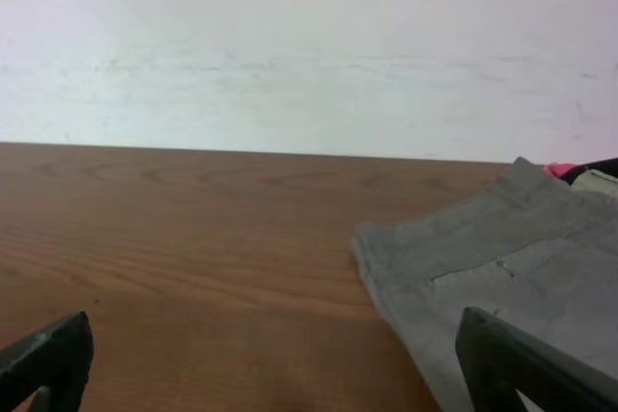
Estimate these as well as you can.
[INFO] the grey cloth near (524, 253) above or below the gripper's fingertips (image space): above
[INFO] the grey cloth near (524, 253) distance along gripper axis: 22.6 cm
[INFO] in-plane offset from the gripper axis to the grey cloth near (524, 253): 23.7 cm to the right; 11.5 cm down
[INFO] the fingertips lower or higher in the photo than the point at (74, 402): higher
